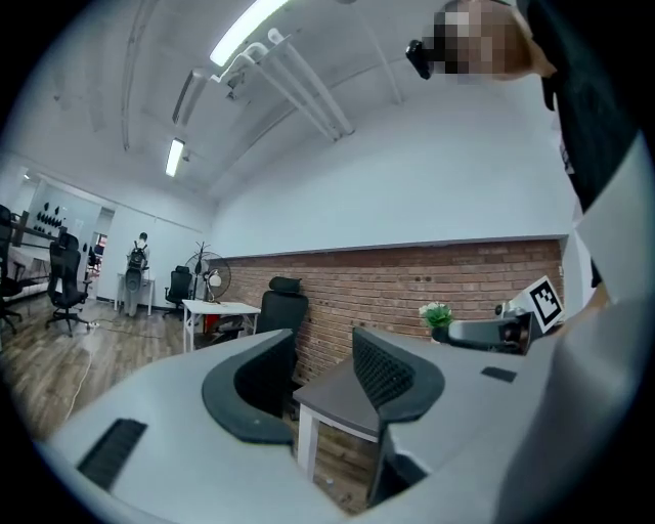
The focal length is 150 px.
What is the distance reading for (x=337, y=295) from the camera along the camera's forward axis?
1.29 metres

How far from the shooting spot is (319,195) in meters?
1.49

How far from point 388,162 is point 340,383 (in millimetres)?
1517

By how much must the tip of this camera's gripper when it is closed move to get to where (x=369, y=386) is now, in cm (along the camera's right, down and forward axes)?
(2.4, 3.8, -2.2)

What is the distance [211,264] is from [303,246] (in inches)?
119.78

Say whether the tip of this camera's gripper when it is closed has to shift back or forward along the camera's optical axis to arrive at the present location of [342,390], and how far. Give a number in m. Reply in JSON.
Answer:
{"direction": "forward", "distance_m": 0.315}

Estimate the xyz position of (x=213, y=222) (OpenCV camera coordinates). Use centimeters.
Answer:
(-300.3, -93.9, 355.9)

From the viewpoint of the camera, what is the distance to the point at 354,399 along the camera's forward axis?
0.38 m

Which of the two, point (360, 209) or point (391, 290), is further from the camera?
point (360, 209)

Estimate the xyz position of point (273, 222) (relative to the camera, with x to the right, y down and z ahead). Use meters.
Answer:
(-0.648, -0.440, 1.856)

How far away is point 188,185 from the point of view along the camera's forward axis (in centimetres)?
291.0

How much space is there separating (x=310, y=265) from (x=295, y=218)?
0.55 m

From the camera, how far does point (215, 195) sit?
11.149ft

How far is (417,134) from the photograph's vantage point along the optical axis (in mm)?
1024

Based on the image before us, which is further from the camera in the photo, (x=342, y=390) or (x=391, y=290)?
(x=391, y=290)

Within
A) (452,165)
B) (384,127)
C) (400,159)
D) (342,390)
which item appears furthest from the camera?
(384,127)

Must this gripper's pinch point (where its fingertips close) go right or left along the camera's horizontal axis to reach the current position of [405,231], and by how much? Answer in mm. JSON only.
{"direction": "right", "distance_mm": 534}

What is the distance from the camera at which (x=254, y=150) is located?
213.3 cm

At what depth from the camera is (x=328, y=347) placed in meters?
1.22

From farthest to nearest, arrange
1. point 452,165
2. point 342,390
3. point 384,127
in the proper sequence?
1. point 384,127
2. point 452,165
3. point 342,390

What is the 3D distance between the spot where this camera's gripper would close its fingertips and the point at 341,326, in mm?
1214

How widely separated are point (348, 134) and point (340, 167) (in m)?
0.51

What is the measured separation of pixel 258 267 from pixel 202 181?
289.2 cm

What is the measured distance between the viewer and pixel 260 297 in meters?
1.89

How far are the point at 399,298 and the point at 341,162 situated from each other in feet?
4.57

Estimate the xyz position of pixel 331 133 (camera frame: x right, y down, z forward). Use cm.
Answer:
(6.5, -142.8, 149.2)

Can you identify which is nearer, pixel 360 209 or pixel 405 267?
pixel 405 267
